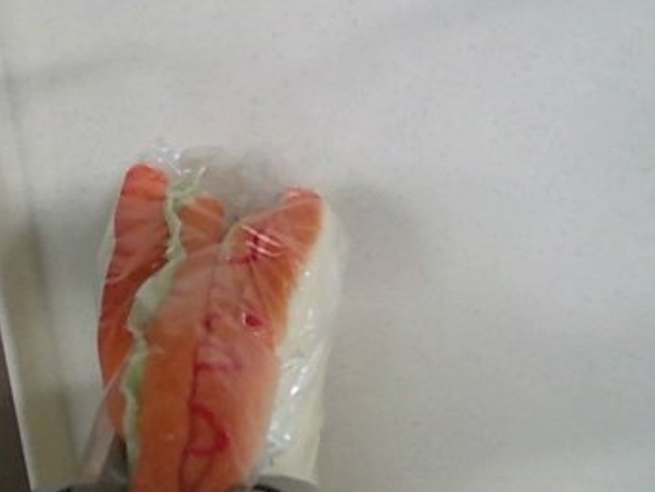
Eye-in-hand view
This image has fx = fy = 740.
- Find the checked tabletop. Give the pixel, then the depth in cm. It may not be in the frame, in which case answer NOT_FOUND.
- NOT_FOUND
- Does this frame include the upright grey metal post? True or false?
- False.
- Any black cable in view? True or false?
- False.
- For this image, determine the depth of the sandwich at <204, 359>. It may not be in the frame, in which case answer NOT_FOUND.
- 14.0 cm.
